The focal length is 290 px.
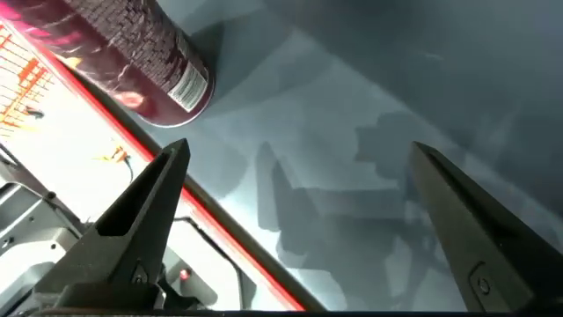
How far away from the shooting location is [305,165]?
8.32 inches

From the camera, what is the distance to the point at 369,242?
19.5 cm

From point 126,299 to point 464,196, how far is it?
3.84 inches

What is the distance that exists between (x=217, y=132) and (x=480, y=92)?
19.9 centimetres

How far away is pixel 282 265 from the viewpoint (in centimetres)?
19.8

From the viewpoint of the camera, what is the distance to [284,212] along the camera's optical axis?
0.206 meters

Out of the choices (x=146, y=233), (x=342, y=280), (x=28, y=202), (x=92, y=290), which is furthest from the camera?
(x=28, y=202)

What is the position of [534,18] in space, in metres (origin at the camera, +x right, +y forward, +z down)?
(0.194, 0.217, -0.107)

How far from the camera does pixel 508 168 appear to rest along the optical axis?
0.643 feet

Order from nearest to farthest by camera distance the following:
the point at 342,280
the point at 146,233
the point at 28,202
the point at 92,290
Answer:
the point at 92,290, the point at 146,233, the point at 342,280, the point at 28,202

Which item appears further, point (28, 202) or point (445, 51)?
point (28, 202)

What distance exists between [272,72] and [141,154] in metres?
0.120

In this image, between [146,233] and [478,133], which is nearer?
[146,233]

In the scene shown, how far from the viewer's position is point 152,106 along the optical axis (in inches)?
6.91

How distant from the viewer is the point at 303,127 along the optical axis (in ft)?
0.714

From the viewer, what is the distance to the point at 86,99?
0.233 metres

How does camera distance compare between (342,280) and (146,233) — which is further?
(342,280)

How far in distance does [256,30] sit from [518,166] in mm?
221

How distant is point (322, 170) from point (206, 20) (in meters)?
0.166

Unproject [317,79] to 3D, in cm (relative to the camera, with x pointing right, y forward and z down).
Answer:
(2.9, 22.5, -6.2)

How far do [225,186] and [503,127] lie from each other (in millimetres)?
205

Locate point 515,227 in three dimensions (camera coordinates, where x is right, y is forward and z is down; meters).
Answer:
(0.065, 0.078, 0.019)

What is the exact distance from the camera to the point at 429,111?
210 mm
